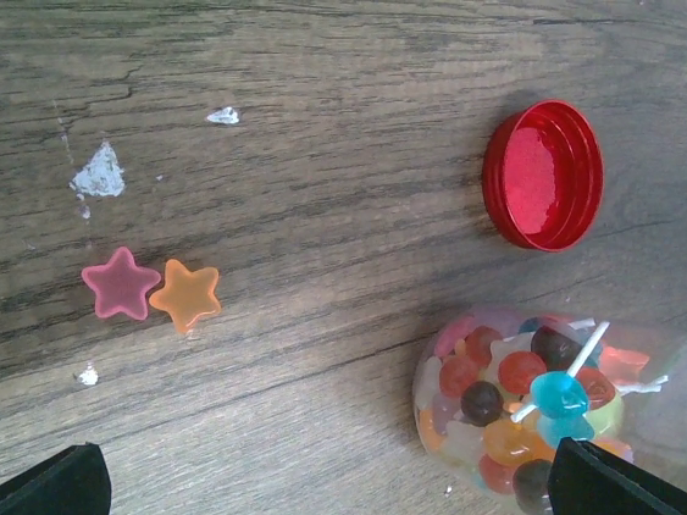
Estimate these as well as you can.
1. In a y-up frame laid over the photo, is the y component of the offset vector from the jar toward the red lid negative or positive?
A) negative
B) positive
B)
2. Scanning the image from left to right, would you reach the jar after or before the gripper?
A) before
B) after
B)
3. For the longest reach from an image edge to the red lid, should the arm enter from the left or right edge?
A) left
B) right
A)
